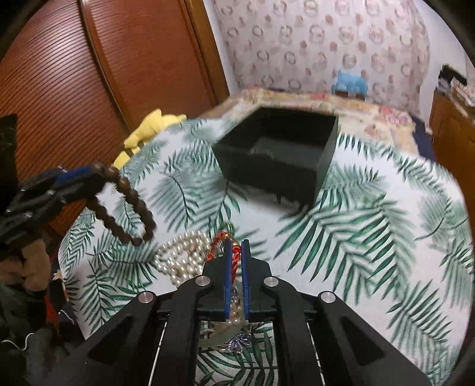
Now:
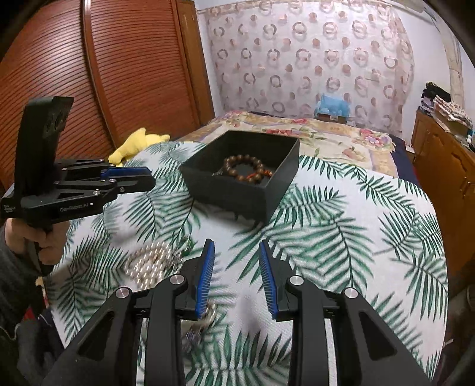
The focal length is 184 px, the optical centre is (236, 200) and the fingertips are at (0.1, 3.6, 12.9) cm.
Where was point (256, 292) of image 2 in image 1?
[309, 283]
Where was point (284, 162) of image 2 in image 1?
[329, 141]
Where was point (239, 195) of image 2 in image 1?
[283, 175]
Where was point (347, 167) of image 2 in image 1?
[382, 147]
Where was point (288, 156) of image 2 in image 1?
[332, 134]
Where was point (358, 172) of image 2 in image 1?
[393, 152]
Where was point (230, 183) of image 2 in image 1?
[273, 162]
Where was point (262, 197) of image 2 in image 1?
[312, 178]
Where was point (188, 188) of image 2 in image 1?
[221, 169]
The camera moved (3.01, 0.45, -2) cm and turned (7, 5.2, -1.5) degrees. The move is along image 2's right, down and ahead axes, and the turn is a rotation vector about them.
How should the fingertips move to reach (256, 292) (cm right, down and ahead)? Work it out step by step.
In image 1: (309, 283)
Lens distortion: too large to triangulate
Depth by eye ≈ 15.6 cm
Right of the camera ≈ 1.9 cm
Down from the camera ≈ 8.7 cm
From the fingertips = (right, down, depth) - fingertips = (1.9, 8.7, 15.6) - (0.1, 3.6, 12.9) = (1.8, 5.1, 2.7) cm
Between the fingers? no
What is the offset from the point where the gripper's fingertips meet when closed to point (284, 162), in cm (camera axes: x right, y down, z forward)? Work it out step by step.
In image 1: (329, 141)
Lens distortion: too large to triangulate
Depth by eye ≈ 20.8 cm
Right of the camera ≈ 5.7 cm
Down from the camera ≈ -4.4 cm
From the fingertips = (right, down, depth) - fingertips = (5.7, -4.4, 20.8) - (0.1, 3.6, 12.9) = (5.6, -8.0, 7.9) cm
Between the fingers? no
